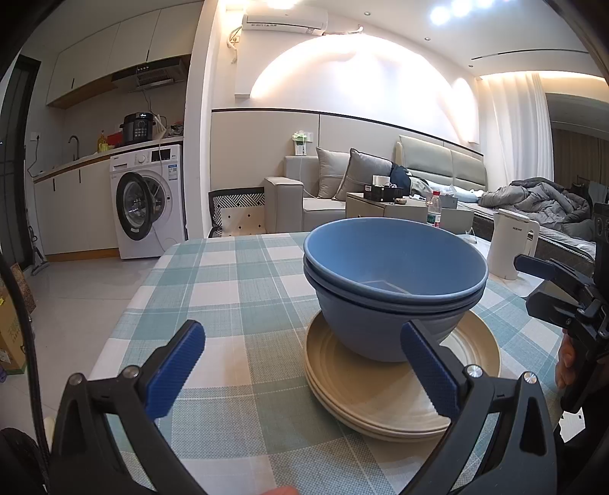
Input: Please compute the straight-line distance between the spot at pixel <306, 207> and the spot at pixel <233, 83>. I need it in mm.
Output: 1461 mm
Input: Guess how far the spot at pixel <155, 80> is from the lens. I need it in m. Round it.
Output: 1.39 m
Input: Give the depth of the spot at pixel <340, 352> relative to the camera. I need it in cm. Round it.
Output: 21 cm
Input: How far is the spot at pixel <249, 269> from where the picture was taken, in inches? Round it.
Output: 17 in
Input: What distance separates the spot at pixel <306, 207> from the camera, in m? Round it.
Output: 1.61 m
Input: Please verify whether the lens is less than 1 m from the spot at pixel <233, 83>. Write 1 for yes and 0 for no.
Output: 0
